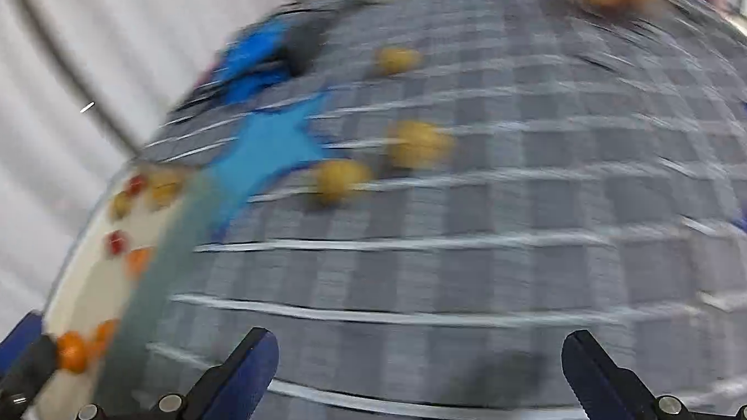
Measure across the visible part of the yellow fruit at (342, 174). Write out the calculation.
True span ≈ 2.2 cm
Endpoints: (341, 159), (344, 200)
Span in pixels = sqrt((344 - 341)^2 + (200 - 159)^2) = 41 px
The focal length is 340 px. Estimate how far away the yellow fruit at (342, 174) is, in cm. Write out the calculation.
Distance = focal length * true span / span in pixels = 340 * 2.2 / 41 = 18.2 cm
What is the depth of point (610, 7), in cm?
23.1
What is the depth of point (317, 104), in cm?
26.2
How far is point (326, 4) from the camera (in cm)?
45.5
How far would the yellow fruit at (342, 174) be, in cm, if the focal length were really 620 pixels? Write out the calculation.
Distance = focal length * true span / span in pixels = 620 * 2.2 / 41 = 33.3 cm
